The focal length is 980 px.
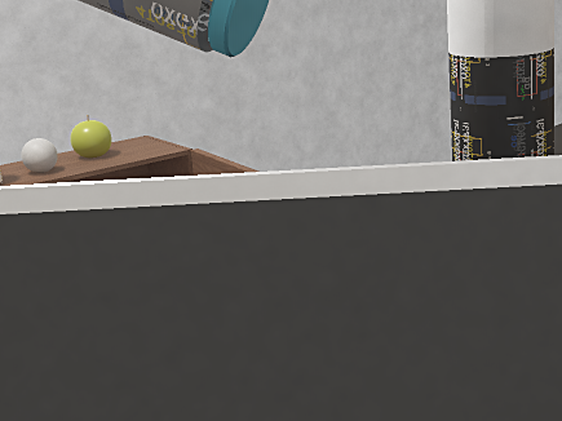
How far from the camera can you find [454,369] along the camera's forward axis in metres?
0.29

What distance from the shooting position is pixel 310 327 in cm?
29.3

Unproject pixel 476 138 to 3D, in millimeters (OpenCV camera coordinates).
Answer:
(162, -60, 808)

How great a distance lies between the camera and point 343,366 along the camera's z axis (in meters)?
0.29

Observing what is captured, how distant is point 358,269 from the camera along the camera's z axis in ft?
0.96

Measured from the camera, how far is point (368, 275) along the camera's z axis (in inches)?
11.52

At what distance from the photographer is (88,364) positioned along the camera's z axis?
30.1 centimetres

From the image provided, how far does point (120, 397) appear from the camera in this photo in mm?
298

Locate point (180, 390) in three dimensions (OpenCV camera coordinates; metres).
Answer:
(-0.030, 0.054, 0.296)

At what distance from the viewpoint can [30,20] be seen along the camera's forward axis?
2779 mm

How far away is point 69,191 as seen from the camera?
1.011 ft
